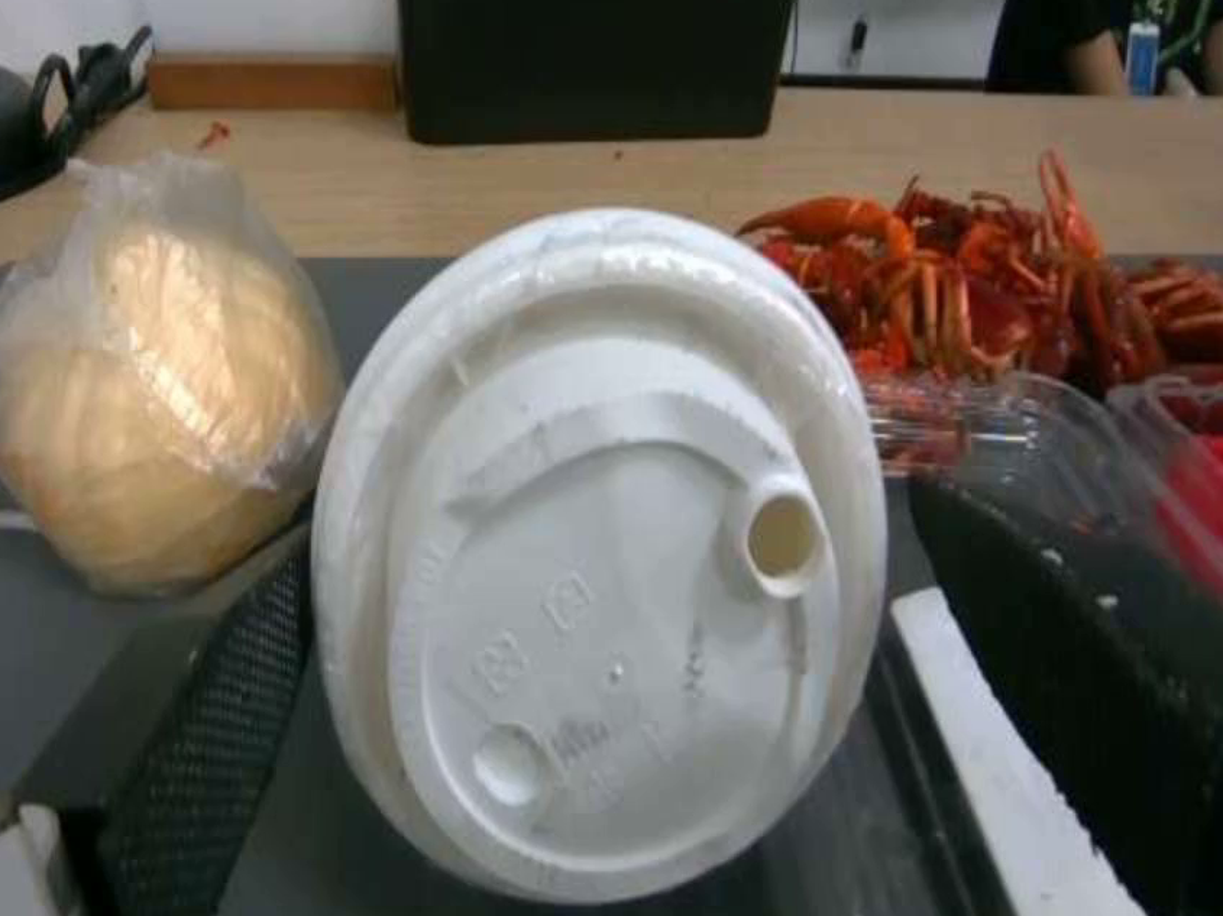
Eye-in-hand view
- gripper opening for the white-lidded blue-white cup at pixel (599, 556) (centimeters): 8.2
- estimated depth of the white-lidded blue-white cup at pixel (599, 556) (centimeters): 9.1
